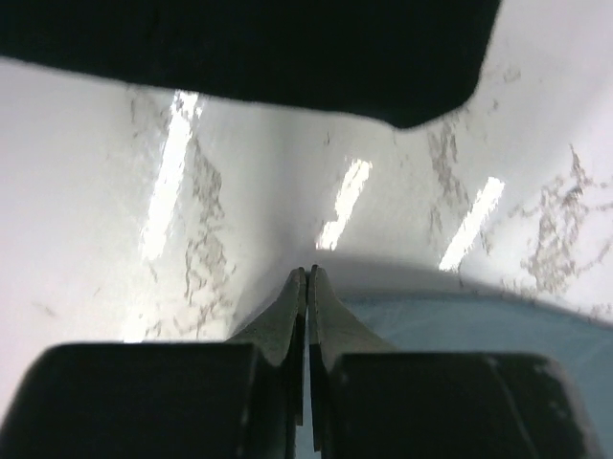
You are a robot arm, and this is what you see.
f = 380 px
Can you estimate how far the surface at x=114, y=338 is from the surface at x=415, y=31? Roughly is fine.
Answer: 17cm.
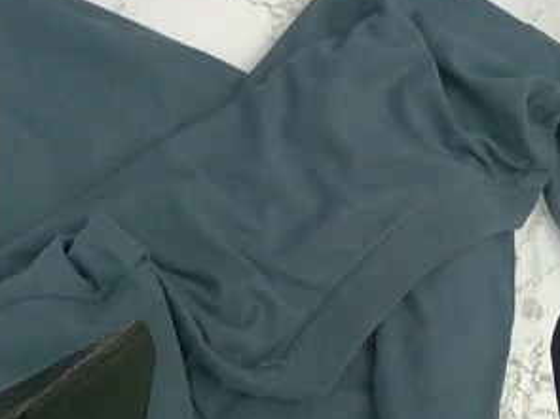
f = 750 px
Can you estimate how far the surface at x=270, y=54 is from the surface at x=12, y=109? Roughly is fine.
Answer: 14cm.
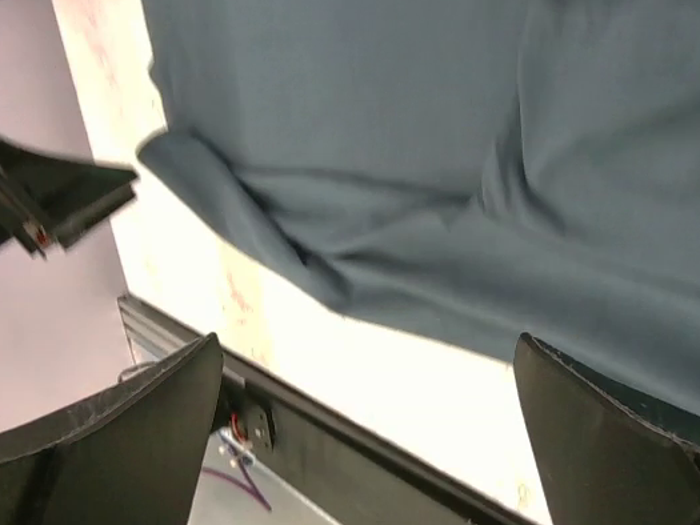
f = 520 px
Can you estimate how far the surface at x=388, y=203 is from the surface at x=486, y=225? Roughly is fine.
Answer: 8cm.
